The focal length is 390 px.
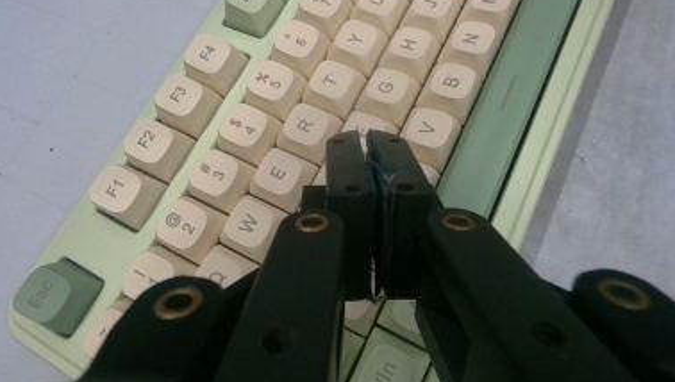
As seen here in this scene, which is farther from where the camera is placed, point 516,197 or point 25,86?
point 25,86

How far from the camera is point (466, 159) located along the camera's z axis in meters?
0.119

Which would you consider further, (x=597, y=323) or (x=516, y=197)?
(x=516, y=197)

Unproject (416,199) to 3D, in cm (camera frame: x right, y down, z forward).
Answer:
(1.7, 0.2, 8.1)

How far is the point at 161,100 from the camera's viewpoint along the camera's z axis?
0.135 m

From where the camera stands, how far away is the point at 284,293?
0.060 meters

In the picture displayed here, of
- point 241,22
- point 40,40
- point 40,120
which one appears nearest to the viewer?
point 241,22

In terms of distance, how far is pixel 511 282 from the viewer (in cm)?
6.1

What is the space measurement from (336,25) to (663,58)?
12.7cm

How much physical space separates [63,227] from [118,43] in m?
0.117

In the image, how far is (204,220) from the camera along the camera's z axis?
122mm

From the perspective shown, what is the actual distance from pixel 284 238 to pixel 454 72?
0.289 feet

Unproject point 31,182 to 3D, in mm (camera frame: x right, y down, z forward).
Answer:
(-146, -4, 185)

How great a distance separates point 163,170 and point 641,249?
0.162 metres

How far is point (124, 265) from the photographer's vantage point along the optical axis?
129 millimetres

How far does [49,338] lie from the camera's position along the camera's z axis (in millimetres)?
124

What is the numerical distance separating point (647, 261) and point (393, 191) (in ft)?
0.335

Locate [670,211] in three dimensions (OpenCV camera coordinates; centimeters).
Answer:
(11.2, 0.7, 12.8)

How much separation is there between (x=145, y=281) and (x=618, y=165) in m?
0.164

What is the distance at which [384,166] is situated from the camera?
0.090 meters

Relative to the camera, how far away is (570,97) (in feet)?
0.420

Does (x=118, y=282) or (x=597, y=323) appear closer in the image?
(x=597, y=323)

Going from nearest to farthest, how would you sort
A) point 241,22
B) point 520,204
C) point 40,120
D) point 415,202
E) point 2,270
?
1. point 415,202
2. point 520,204
3. point 241,22
4. point 2,270
5. point 40,120
